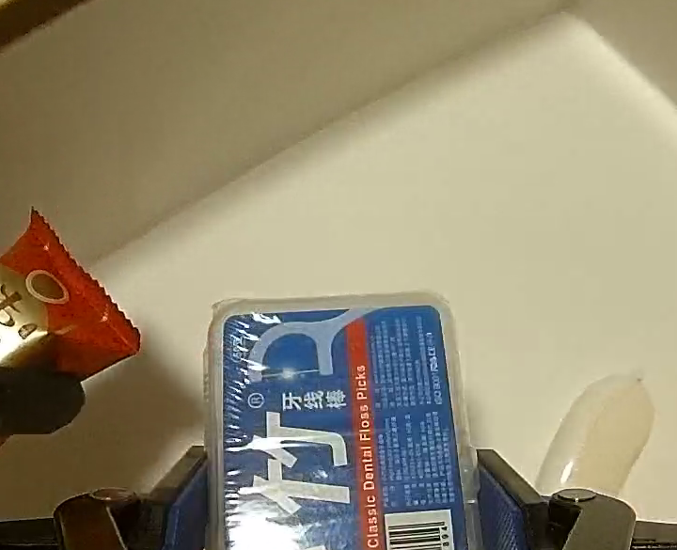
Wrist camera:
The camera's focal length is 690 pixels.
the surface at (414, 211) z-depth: 24 centimeters.
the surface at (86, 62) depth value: 19 centimeters.
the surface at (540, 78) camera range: 27 centimeters.
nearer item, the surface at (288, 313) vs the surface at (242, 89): The surface at (288, 313).
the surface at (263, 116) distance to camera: 24 centimeters.
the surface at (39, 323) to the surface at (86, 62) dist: 8 centimeters.
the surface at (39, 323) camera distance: 15 centimeters.
